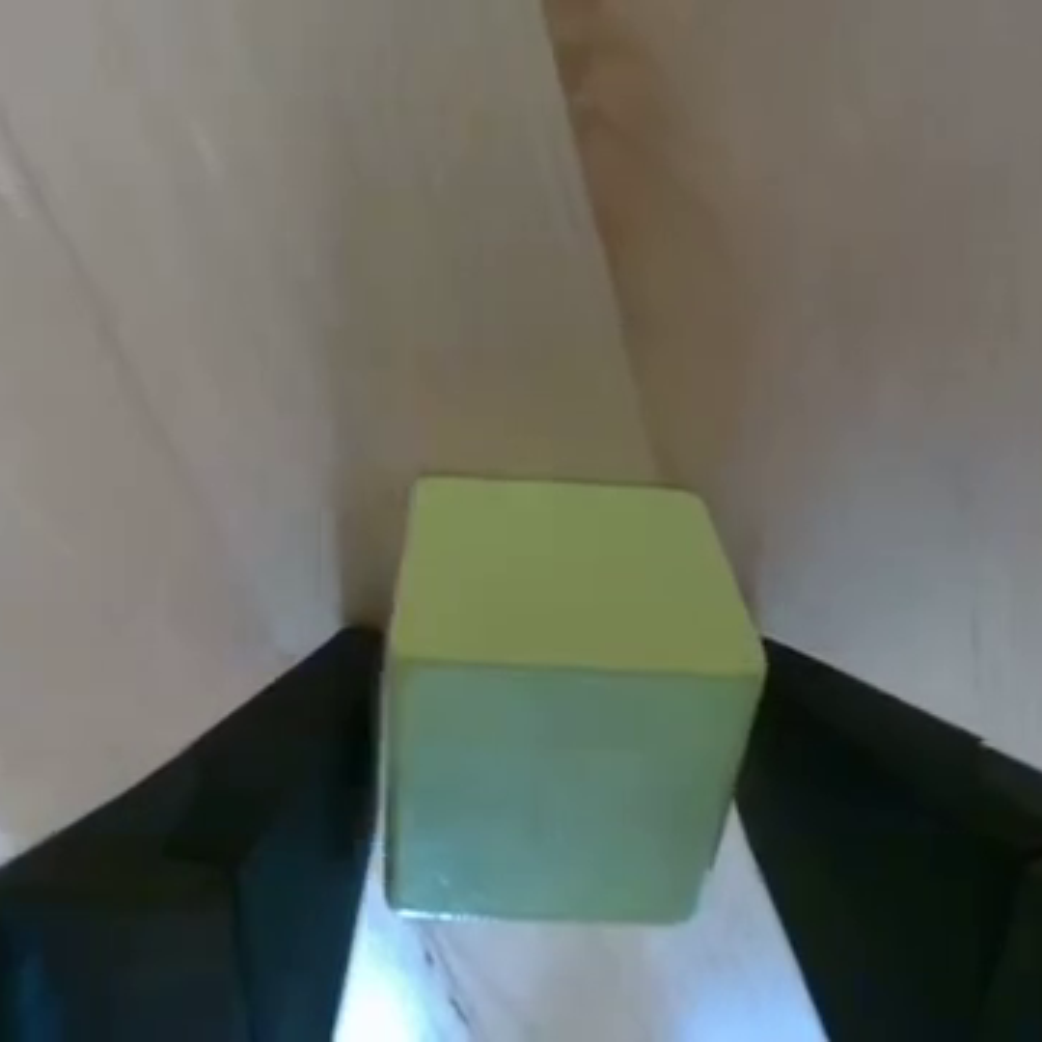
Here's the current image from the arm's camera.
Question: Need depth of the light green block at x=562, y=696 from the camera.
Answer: I'd say 7.9 cm.

